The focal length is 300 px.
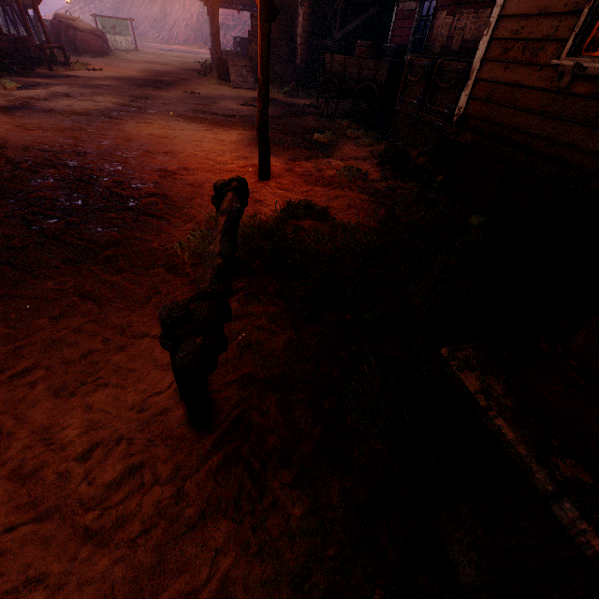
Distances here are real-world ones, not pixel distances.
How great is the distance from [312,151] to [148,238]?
473 centimetres

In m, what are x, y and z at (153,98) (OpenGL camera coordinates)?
(-4.98, 6.82, -10.18)

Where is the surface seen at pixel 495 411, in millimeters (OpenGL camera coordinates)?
(616, -351, -941)

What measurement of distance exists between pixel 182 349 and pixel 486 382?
3.61 feet

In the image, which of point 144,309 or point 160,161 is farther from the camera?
point 160,161

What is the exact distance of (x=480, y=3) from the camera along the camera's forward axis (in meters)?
7.23

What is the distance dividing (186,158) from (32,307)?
4192 millimetres

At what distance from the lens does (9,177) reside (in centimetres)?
437

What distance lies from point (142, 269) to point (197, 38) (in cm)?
6258

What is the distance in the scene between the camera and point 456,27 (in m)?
7.95

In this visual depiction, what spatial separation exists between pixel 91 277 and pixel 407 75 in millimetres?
7696

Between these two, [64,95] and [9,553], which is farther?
[64,95]

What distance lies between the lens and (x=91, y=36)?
20266 millimetres

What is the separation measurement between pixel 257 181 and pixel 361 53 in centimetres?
668

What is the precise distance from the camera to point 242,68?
1434 cm

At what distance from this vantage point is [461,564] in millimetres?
1313

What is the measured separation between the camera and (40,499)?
1491mm

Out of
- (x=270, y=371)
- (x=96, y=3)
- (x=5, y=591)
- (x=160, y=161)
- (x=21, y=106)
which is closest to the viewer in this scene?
(x=5, y=591)

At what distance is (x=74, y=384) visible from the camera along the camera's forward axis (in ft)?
6.47

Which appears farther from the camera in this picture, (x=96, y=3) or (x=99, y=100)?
(x=96, y=3)

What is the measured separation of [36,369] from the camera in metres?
2.03

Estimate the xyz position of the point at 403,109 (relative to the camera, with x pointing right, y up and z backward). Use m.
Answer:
(2.47, 4.48, -7.09)

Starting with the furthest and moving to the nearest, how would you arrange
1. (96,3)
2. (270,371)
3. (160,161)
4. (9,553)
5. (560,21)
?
(96,3) → (160,161) → (560,21) → (270,371) → (9,553)
